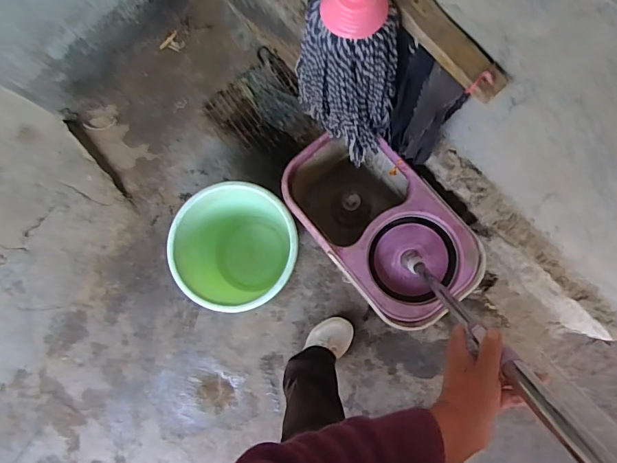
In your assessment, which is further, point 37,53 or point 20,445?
point 20,445

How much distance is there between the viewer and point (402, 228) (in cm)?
94.1

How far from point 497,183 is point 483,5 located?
0.407 meters

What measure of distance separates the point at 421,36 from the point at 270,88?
73.2 cm

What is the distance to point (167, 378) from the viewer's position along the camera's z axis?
3.906 ft

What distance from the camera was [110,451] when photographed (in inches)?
47.18

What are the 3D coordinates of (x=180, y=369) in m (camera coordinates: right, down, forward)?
(-0.351, 0.377, 1.175)

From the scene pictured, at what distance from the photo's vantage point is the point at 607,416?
104.3 centimetres

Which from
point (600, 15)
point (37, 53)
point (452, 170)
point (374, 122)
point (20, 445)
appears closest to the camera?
point (600, 15)

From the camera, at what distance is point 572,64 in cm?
47.3

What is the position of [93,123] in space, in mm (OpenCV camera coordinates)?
(-625, -313, 1249)

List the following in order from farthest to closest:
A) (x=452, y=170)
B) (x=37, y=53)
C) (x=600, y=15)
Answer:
1. (x=37, y=53)
2. (x=452, y=170)
3. (x=600, y=15)

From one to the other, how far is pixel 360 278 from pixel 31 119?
39.92 inches

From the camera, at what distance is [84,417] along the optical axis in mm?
1183

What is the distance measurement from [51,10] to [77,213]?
20.00 inches

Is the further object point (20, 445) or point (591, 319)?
point (20, 445)

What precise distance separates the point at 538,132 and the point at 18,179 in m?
1.267

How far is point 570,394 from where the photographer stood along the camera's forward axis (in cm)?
105.8

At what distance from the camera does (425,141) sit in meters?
0.812

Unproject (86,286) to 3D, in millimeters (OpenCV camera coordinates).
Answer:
(-625, 154, 1210)

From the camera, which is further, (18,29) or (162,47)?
(162,47)

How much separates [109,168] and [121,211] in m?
0.132

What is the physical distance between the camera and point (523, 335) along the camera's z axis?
3.596 ft
